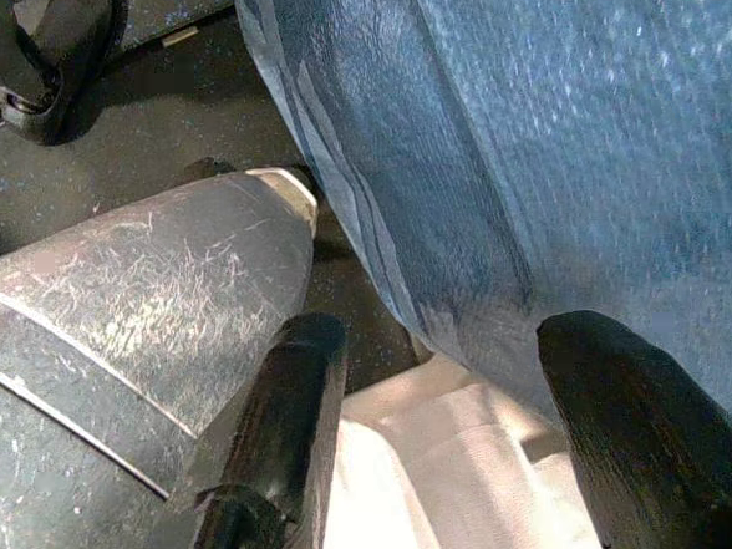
Relative to the camera, the point at (588, 178) sits at a depth of ten centimetres.
Relative to the camera, the dark floor @ (162, 111) sits at a depth of fifty-seven centimetres.
Relative to the camera, the point at (159, 60) sits at a depth of fifty-five centimetres.
Relative to the camera, the point at (640, 148) sits at a depth of nine centimetres.
Relative to the camera, the point at (193, 130) sits at a depth of fifty-seven centimetres.
